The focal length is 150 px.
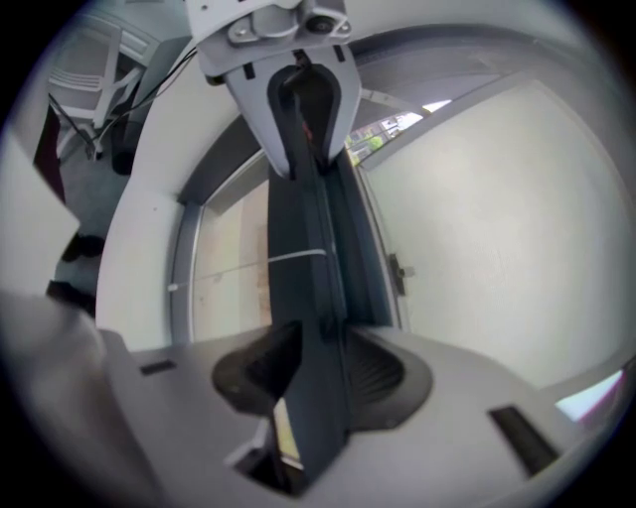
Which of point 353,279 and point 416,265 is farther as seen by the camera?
point 416,265

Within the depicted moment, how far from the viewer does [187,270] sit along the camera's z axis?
491 mm

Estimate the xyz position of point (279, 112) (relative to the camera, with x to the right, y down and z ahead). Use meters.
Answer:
(-0.031, -0.103, 0.087)

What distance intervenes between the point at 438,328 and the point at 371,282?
1.129 ft

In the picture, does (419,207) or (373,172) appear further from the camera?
(373,172)

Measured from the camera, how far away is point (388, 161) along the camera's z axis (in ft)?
1.455

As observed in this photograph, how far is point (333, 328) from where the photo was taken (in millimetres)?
113

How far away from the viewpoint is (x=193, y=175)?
1.478 ft

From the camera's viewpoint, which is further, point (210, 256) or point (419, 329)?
point (210, 256)

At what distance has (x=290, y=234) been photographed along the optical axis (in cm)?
15.5

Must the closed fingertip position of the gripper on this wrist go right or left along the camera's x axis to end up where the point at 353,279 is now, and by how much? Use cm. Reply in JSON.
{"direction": "right", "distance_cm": 3.3}

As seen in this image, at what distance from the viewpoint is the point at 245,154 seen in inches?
16.60

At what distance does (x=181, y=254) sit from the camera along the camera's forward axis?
48.0 centimetres

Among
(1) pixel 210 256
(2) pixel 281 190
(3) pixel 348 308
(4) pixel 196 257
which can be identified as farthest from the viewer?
(1) pixel 210 256

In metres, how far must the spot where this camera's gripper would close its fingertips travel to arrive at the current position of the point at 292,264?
0.060

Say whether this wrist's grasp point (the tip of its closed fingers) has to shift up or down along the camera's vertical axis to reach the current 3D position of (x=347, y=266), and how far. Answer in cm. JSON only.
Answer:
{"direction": "up", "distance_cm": 3.9}

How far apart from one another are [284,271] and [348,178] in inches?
4.43

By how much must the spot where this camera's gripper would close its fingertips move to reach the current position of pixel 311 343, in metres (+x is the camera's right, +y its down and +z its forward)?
(-0.002, 0.033, 0.017)

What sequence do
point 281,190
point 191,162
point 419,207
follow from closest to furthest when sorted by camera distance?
point 281,190
point 419,207
point 191,162

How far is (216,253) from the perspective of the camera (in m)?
0.626

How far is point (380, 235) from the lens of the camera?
406 mm

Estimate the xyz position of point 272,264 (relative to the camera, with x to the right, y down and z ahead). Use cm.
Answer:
(-5.4, 1.7, 16.4)

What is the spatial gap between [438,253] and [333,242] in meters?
0.333

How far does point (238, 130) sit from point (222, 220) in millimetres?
468

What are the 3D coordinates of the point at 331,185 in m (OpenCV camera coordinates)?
(0.010, -0.065, 0.143)

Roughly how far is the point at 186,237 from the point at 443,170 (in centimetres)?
94.5

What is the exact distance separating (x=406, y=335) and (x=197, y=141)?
672mm
